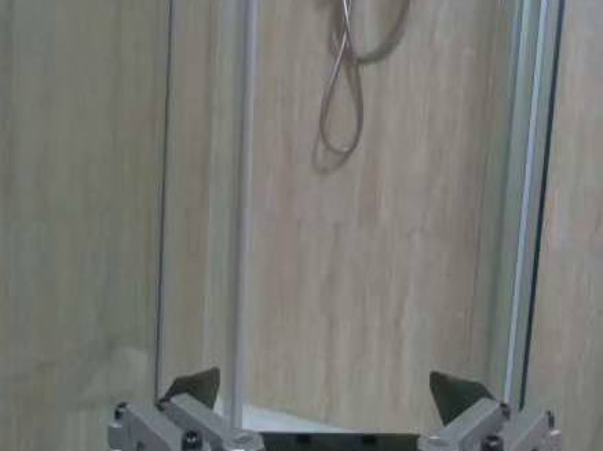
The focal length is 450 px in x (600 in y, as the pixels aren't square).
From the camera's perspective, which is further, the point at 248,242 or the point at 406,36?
the point at 248,242

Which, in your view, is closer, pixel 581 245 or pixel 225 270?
pixel 581 245

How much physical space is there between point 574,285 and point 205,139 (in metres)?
1.033

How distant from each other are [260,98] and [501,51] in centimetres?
64.9

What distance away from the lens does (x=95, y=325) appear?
752 millimetres

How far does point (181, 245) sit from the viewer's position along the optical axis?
1.229 metres

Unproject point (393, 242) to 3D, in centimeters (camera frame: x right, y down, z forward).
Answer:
(24.9, 3.5, 121.5)

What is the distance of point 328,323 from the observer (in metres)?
1.258

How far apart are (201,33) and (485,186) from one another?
0.830 metres

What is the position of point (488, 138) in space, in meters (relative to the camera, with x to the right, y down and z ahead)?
(0.481, -0.169, 1.154)

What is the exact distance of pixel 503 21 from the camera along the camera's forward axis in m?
1.127

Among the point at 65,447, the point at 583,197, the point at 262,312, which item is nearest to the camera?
the point at 65,447

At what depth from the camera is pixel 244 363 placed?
1324 millimetres

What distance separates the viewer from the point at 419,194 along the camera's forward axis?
1198mm

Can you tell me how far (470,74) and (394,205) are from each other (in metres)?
0.319

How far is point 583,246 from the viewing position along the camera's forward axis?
1103 millimetres

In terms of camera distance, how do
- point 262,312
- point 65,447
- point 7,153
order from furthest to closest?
point 262,312
point 65,447
point 7,153

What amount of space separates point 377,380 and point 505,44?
72.6 centimetres

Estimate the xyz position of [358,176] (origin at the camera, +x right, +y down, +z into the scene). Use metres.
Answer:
(0.158, -0.101, 1.238)

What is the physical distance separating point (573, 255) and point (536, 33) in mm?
534

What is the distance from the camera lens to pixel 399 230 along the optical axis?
1.210 meters

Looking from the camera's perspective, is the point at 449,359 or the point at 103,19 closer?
the point at 103,19

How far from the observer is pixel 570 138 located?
1.109 meters
